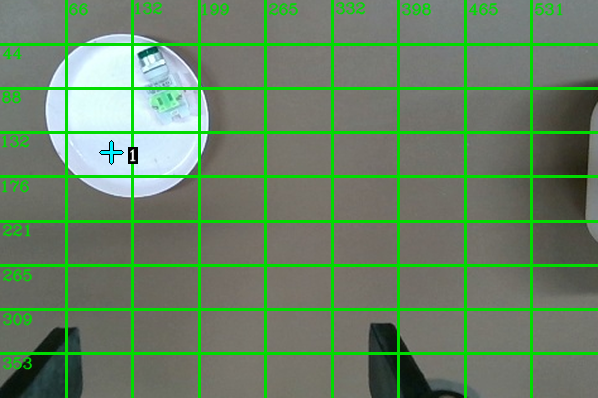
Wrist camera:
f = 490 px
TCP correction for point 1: Left by 0.164m, then up by 0.024m.
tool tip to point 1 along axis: 0.415m.
